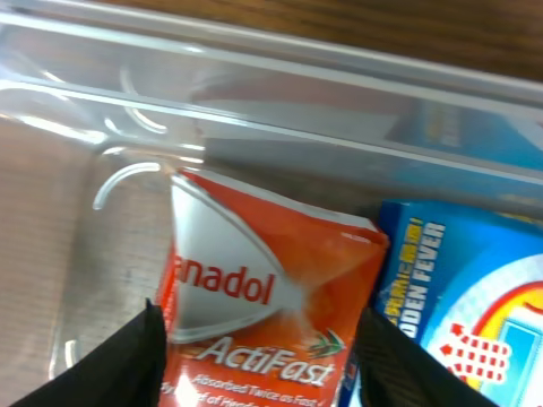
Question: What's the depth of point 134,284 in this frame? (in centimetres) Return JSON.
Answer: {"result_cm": 14.7}

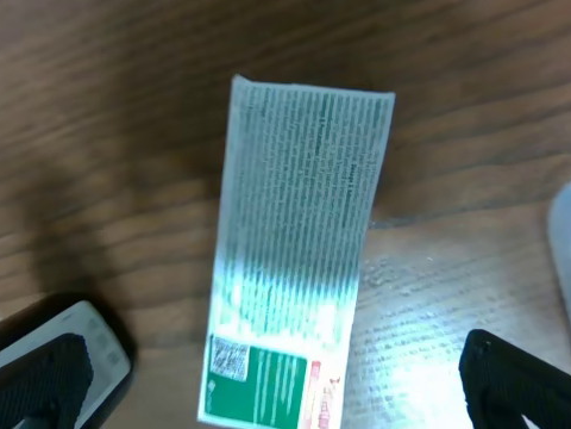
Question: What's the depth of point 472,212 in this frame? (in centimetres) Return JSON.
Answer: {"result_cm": 14.2}

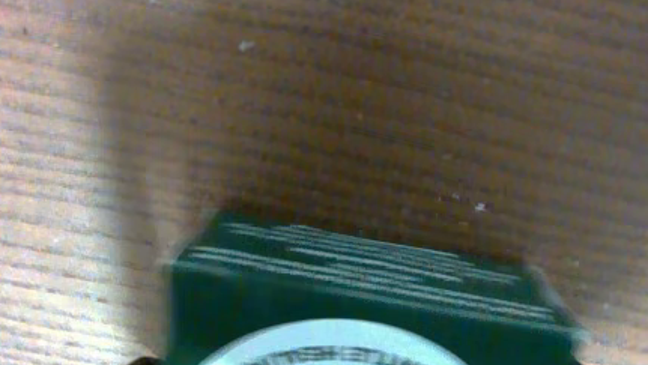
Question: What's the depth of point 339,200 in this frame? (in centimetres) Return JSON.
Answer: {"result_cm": 9.2}

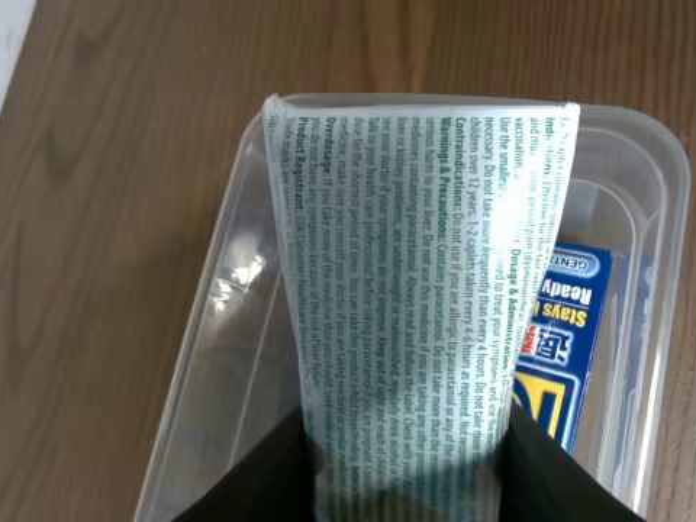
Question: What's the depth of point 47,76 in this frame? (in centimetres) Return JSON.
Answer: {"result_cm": 39.1}

